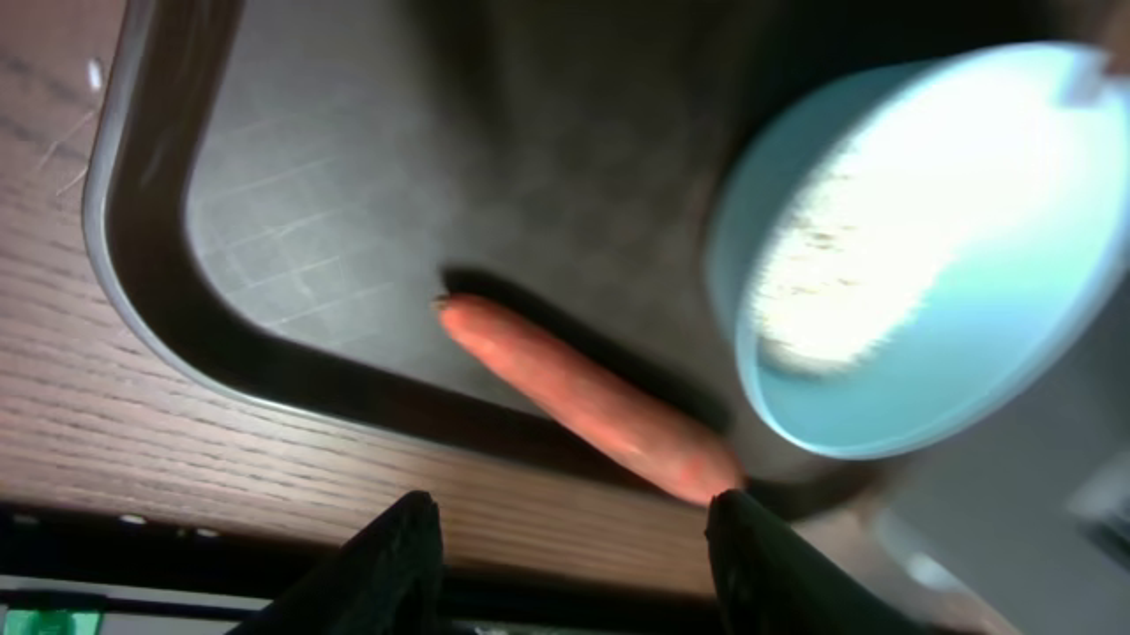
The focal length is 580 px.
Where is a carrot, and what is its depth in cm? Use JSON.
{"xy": [648, 438], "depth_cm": 18.7}
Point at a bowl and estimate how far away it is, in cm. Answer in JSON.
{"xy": [1010, 112], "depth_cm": 14.6}
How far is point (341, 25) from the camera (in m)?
0.130
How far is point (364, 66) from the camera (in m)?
0.135
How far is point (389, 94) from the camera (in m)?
0.139
